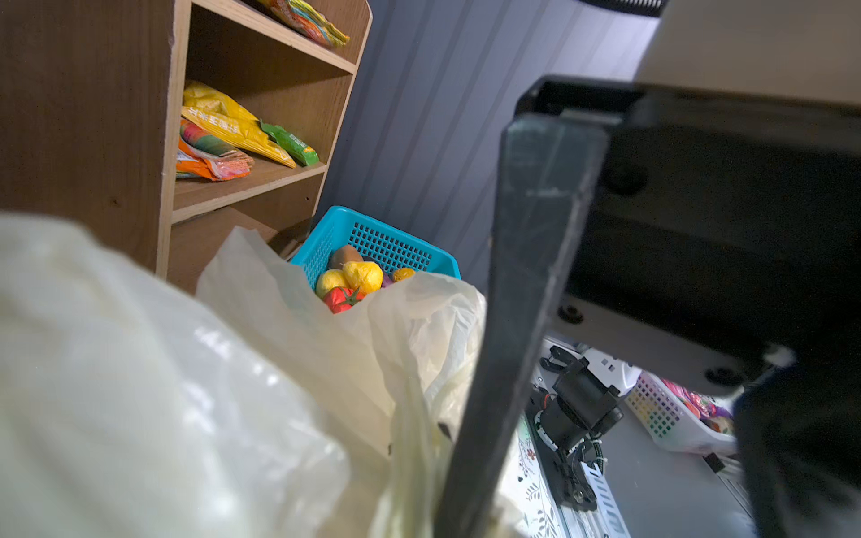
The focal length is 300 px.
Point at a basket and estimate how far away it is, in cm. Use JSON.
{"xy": [677, 430], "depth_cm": 59.2}
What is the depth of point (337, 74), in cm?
46.1
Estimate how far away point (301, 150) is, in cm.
45.8
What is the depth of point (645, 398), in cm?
64.7
